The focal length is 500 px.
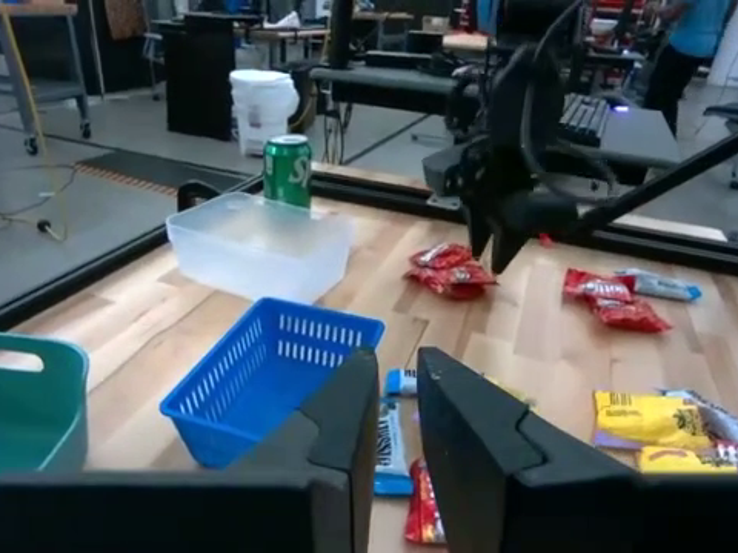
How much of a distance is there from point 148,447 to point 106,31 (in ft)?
19.83

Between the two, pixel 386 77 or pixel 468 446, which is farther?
pixel 386 77

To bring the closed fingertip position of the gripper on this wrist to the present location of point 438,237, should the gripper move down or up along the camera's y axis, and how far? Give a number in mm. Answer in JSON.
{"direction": "up", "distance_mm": 76}

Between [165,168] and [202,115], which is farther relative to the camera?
[202,115]

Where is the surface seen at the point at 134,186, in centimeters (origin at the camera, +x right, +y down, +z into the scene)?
(-159.1, -60.9, 331.9)

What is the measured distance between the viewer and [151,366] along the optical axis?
428mm

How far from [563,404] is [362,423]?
397mm

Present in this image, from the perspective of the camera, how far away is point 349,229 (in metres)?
0.55

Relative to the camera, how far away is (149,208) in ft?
9.88

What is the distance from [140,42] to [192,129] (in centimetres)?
182.5

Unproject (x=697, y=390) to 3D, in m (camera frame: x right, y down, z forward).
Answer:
(0.293, 0.103, 0.450)

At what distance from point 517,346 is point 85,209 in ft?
10.12

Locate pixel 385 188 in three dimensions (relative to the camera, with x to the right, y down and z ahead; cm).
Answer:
(2.6, -14.8, 84.2)

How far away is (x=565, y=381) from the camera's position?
17.65 inches

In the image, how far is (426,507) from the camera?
0.31 meters

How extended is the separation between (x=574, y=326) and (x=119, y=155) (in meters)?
4.12

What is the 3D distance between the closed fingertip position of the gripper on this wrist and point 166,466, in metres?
0.29

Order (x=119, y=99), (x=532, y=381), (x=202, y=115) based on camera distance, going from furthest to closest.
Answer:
(x=119, y=99) > (x=202, y=115) > (x=532, y=381)

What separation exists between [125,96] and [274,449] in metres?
6.58

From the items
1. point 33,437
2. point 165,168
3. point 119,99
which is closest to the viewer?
point 33,437

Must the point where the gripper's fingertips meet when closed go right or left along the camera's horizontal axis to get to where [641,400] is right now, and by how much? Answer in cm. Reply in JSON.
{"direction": "right", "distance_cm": 21.1}

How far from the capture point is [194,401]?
0.34 metres

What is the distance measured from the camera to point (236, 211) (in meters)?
0.64

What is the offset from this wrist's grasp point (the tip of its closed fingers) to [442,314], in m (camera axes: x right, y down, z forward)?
(0.071, 0.020, 0.425)

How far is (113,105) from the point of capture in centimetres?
528.3

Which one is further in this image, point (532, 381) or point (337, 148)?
point (337, 148)

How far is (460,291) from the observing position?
56.9cm
